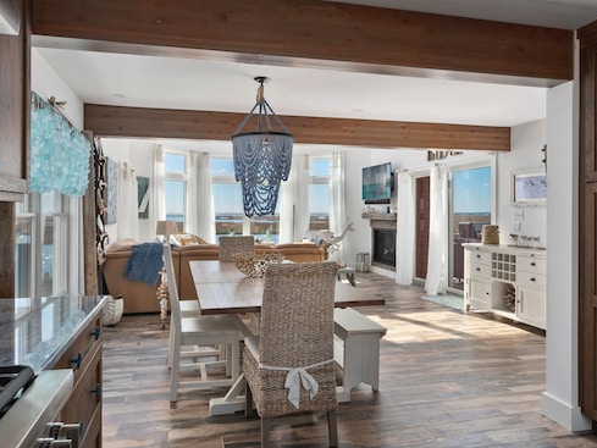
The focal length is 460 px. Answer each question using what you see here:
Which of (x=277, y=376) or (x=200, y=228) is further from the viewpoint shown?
(x=200, y=228)

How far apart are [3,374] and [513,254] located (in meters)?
5.20

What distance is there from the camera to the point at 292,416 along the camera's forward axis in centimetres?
278

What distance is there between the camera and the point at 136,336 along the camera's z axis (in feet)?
14.9

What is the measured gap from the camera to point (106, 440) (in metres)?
2.45

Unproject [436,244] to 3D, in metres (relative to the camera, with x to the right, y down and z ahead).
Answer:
(2.11, 0.32, 7.07)

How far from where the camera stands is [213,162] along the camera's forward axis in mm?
9537

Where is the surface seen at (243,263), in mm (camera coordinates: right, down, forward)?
(-427, 301, 3511)

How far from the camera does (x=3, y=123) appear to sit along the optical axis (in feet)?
5.33

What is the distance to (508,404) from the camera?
3.05m

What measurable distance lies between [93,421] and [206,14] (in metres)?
1.86

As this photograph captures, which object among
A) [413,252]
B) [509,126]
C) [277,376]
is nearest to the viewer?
[277,376]

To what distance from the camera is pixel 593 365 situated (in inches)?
105

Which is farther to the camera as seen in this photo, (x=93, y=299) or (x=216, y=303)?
(x=216, y=303)

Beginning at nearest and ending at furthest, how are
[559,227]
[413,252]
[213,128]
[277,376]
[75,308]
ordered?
[75,308], [277,376], [559,227], [213,128], [413,252]

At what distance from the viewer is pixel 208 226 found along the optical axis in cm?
926

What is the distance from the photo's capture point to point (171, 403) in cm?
294

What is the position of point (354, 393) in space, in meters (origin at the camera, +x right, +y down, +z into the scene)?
(0.39, 1.19, 3.21)

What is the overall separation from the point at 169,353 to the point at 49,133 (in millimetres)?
2035

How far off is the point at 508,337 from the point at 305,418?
285 centimetres

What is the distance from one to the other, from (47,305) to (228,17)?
1.54 m

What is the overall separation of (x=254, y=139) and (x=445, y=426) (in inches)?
94.4

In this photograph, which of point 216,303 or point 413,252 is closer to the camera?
point 216,303
